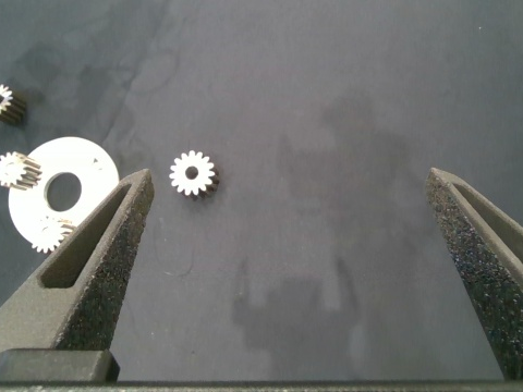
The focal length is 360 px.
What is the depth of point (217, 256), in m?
0.40
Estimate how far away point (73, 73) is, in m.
0.46
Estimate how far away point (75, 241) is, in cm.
8.9
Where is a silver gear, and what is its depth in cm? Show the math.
Position in the image: (57, 229)
Edges: (35, 248), (62, 220)
Apparent size = √((62 - 35)² + (248 - 220)²) = 39 px
Physical size ≈ 4.1 cm
Distance = focal length · physical size / apparent size = 360 · 4.1 / 39 = 37.8 cm
